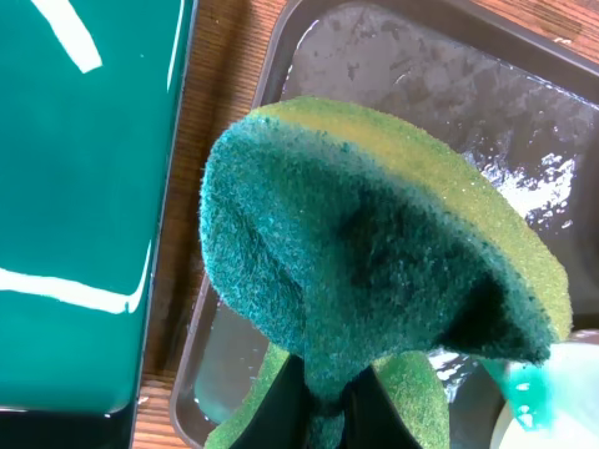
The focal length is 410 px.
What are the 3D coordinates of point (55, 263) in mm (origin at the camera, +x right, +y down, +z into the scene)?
(-126, 21, 219)

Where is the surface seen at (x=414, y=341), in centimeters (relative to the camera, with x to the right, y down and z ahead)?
(2.1, 2.1, 7.3)

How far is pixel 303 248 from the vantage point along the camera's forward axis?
2.92 inches

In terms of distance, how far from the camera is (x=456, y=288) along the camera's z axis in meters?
0.067

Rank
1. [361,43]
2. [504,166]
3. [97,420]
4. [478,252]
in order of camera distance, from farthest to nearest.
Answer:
[97,420] > [504,166] > [361,43] > [478,252]

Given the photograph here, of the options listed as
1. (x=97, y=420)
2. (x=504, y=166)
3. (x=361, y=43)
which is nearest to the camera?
(x=361, y=43)

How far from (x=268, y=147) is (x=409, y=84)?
16.2 centimetres

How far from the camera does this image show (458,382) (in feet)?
0.941

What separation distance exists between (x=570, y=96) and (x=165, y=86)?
0.715ft

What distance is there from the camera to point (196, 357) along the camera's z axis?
0.248 m

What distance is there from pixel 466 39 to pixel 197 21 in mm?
131

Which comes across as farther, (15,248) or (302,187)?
(15,248)

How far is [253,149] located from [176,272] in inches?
6.93

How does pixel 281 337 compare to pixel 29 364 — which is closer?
pixel 281 337

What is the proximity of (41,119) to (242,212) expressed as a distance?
6.51 inches

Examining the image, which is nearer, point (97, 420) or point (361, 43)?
point (361, 43)

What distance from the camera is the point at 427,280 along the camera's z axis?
0.223 feet

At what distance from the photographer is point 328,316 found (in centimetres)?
7.5

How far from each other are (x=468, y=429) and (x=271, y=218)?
315 mm

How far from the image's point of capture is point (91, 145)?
200 mm

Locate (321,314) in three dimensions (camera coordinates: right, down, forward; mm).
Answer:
(4, 17, 76)

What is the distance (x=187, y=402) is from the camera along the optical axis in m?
0.261

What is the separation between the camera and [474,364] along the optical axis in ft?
0.926
